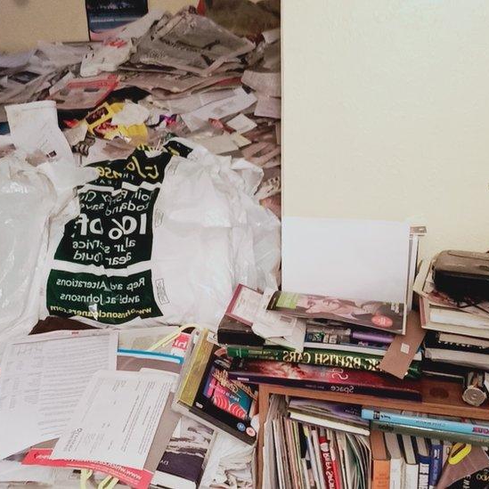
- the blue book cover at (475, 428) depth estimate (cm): 101
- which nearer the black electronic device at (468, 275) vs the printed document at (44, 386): black electronic device
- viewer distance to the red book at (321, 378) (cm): 106
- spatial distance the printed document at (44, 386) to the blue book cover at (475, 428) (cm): 63
